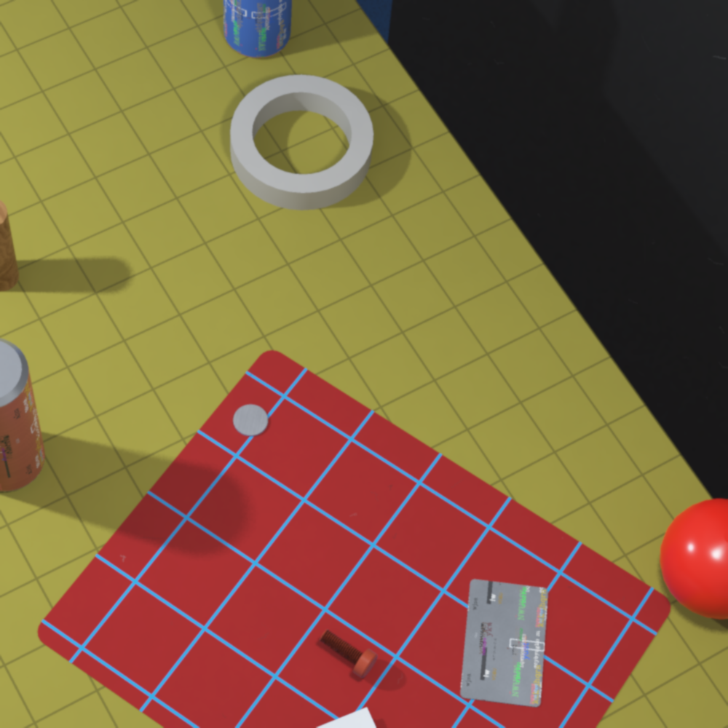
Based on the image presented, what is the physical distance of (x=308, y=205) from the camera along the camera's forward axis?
1.493 m

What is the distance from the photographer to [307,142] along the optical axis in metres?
1.527

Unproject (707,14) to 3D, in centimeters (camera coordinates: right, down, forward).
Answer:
(27.1, -27.5, 155.5)

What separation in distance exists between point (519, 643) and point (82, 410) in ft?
1.150

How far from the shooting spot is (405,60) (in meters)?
2.156

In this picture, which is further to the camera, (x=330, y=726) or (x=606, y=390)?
(x=606, y=390)

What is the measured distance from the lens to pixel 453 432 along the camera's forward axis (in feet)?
4.644

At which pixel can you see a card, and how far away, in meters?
(504, 643), 1.340 meters

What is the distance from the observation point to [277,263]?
147.4 centimetres

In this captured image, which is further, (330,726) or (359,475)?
(359,475)

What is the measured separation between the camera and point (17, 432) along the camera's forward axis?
1300 millimetres

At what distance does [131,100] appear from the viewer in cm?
153.6

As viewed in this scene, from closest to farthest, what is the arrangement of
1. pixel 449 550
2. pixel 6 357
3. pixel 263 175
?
pixel 6 357
pixel 449 550
pixel 263 175

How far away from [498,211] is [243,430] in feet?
0.887

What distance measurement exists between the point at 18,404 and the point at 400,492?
28.2cm

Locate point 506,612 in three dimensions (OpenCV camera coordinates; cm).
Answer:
(9.7, 17.0, 135.1)

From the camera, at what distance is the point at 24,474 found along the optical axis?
1.356 metres

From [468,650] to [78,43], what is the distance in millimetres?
581
